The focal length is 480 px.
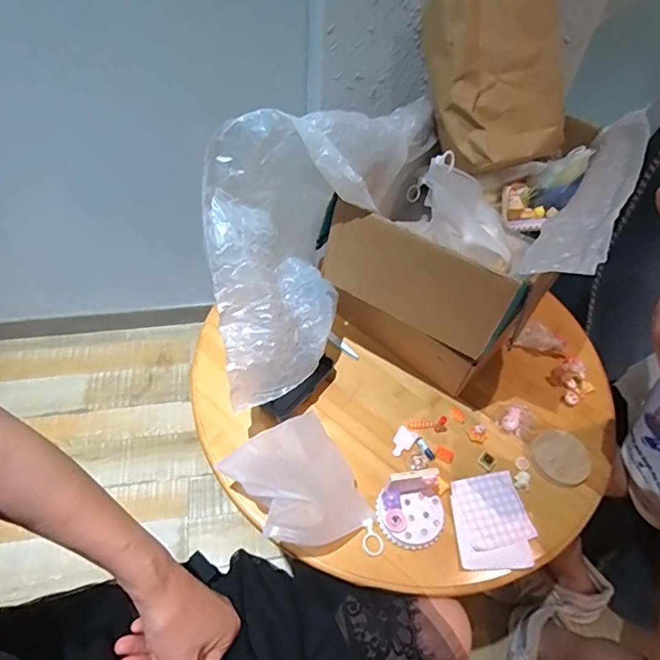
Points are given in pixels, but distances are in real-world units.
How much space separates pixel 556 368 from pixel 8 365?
124.1cm

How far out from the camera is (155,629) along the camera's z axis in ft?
1.270

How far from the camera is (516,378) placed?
0.666 meters

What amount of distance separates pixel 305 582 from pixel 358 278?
0.339m

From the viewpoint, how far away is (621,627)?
919 millimetres

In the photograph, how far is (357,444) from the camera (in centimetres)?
59.9

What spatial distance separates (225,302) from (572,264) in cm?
34.8

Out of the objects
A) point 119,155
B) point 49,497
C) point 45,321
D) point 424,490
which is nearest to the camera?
point 49,497

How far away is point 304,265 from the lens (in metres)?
0.628

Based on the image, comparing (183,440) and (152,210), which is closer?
(152,210)

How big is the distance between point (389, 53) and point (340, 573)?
692 millimetres

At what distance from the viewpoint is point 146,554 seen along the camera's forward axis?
389mm

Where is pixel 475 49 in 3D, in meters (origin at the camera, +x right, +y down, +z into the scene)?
(0.176, -0.339, 0.579)

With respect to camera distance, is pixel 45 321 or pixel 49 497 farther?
pixel 45 321

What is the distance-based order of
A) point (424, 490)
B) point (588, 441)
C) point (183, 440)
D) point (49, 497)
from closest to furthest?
point (49, 497), point (424, 490), point (588, 441), point (183, 440)

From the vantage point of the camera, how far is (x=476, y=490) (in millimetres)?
560

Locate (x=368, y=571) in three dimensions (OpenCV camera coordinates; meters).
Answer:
(0.041, 0.257, 0.509)

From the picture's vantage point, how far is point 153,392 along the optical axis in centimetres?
117.3

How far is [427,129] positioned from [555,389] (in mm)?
392

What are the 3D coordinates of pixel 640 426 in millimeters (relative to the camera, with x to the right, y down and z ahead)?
(474, 148, 731)

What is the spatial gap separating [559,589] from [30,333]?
1333 mm

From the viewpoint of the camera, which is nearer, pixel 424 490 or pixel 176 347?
pixel 424 490

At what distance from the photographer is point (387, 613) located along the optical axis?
1.582ft
